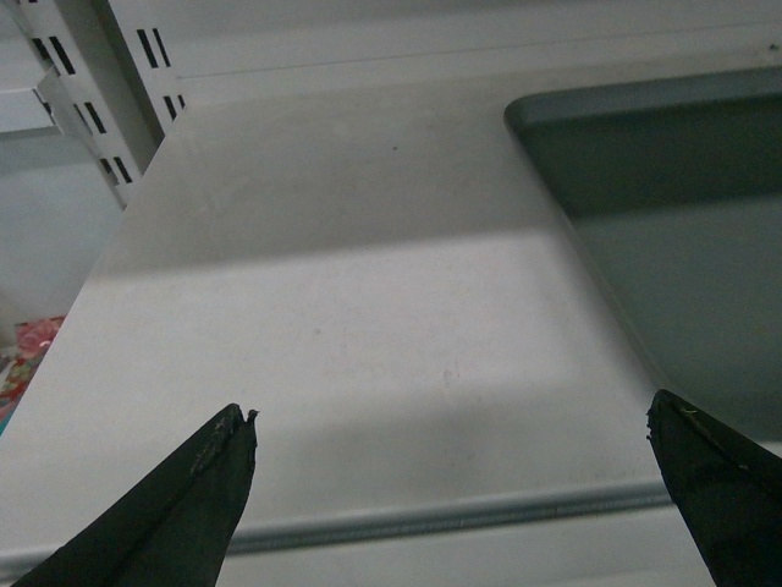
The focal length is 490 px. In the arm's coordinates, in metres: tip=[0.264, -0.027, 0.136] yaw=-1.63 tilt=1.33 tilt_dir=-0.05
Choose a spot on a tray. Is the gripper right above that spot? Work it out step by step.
Tray: at (684, 243)
Where the gripper would land: (444, 555)
Error right in the image: about 0.130 m
Error up in the image: about 0.134 m
Image right, in the arm's axes = (cos(yaw), sin(yaw)) = (cos(-1.63), sin(-1.63)) = (-0.059, -0.998)
Image up, in the arm's axes = (-sin(yaw), cos(yaw)) = (0.998, -0.059)
Move = error right * image right + error up * image up = 0.130 * (-0.059, -0.998) + 0.134 * (0.998, -0.059) = (0.126, -0.138) m
Target = tip + move = (0.264, -0.027) + (0.126, -0.138) = (0.390, -0.165) m
Length of the move = sqrt(0.126^2 + (-0.138)^2) = 0.187 m
Lined up (within 0.02 m)? 0.187 >= 0.02, so no
